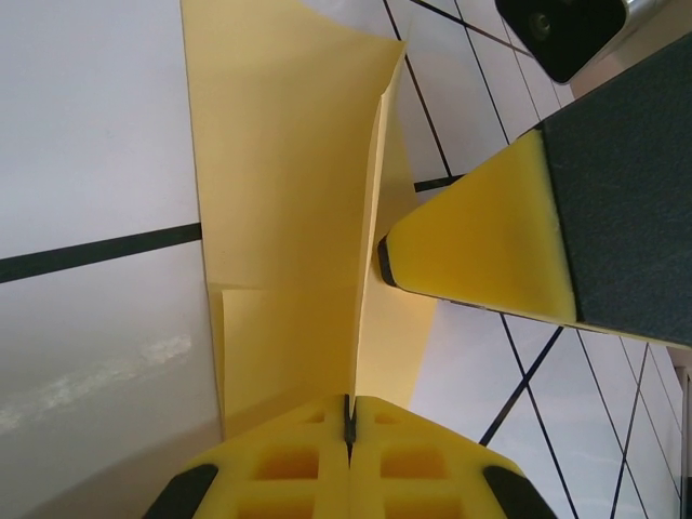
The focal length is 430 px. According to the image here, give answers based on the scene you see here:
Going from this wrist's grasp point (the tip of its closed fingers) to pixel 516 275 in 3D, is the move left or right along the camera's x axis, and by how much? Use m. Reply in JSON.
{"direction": "right", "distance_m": 0.030}

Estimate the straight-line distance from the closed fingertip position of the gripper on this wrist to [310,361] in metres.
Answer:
0.02

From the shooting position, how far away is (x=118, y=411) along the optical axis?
3.02 inches

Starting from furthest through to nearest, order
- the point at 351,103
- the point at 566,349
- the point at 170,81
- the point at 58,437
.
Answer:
the point at 566,349 → the point at 351,103 → the point at 170,81 → the point at 58,437

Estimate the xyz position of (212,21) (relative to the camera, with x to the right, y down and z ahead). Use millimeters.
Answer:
(-37, -67, 118)

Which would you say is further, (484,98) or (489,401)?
(484,98)

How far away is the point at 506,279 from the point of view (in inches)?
3.14

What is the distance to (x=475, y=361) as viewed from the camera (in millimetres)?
171

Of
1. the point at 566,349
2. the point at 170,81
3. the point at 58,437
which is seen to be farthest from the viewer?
the point at 566,349

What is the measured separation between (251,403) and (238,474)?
0.03 meters

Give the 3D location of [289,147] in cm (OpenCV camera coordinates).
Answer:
(-1.6, -3.4, 12.6)

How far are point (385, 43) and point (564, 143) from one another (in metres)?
0.14

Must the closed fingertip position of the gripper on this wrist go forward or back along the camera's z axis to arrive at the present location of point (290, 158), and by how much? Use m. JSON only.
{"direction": "forward", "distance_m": 0.031}

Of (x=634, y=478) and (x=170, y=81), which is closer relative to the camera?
(x=170, y=81)

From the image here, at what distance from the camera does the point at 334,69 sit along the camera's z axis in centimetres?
15.3

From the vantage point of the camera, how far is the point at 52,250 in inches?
2.99

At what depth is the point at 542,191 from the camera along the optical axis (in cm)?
7.4

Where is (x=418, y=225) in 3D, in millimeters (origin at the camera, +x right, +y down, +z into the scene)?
(17, -8, 95)

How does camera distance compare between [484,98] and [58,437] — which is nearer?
[58,437]

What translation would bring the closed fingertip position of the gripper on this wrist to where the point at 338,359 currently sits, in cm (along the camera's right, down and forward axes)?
(-0.3, -0.8, 2.3)

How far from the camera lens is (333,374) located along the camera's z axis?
0.12 m

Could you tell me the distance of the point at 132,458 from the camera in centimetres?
7.6

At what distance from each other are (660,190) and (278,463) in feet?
0.26

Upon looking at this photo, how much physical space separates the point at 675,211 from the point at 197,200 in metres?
0.09

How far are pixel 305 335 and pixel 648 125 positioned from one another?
3.32 inches

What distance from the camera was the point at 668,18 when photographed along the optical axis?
11.9 centimetres

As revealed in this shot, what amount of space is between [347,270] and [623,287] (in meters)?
0.07
